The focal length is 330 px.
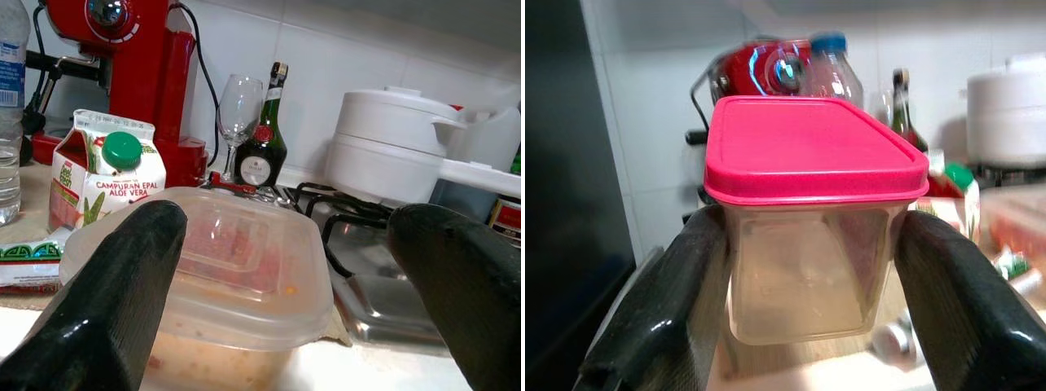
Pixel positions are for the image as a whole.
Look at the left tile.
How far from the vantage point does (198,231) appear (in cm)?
22.5

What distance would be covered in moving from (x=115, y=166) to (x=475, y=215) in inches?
23.56

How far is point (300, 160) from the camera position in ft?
2.339

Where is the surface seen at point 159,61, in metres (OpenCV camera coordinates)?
(-0.139, -0.180, 0.461)

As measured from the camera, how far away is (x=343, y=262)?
12.93 inches

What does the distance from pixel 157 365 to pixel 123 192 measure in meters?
0.132

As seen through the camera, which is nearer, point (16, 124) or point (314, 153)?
point (16, 124)

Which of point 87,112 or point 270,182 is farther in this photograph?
point 270,182

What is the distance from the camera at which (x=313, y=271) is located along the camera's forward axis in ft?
0.623

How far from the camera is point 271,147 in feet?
1.948

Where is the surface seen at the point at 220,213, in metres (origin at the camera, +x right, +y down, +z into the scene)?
(-0.031, 0.019, 0.266)

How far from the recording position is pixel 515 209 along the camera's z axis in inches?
21.53

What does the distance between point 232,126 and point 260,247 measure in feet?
1.281

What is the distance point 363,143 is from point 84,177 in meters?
0.399

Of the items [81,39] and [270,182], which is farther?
[270,182]

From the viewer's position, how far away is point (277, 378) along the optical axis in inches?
6.73

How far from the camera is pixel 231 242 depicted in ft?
0.719

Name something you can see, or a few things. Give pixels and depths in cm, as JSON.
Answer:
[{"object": "container", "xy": [221, 278], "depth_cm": 17.1}]
